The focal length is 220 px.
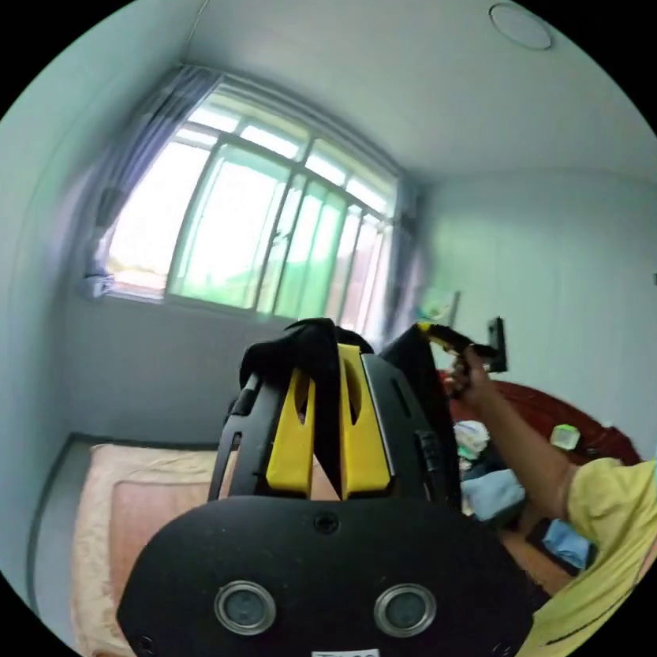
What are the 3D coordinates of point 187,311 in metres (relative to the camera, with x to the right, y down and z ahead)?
(-0.966, -0.131, 1.344)

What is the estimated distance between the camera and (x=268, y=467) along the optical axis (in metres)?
0.06

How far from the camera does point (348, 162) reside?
206.2 centimetres

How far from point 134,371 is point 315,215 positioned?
1.97m

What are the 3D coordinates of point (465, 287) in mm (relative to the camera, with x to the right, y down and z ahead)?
(1287, -409, 1848)

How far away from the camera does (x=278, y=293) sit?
1853 millimetres

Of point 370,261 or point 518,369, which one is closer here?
point 518,369

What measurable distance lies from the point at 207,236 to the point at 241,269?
378mm

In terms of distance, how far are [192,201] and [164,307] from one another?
0.83 metres

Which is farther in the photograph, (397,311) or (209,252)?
(397,311)

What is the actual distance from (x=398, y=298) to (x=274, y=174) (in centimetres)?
175.9

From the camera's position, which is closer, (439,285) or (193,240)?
(193,240)

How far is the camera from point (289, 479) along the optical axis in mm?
57

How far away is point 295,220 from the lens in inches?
72.68

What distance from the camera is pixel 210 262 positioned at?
1.50m

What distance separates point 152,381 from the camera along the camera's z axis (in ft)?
3.97

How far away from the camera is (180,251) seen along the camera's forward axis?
4.451 ft

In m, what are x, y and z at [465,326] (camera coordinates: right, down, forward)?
(1.241, -0.043, 1.789)

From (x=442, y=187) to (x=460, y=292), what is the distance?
4.687 ft

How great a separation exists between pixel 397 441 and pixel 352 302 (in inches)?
90.96

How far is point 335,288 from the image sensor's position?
2.19 m
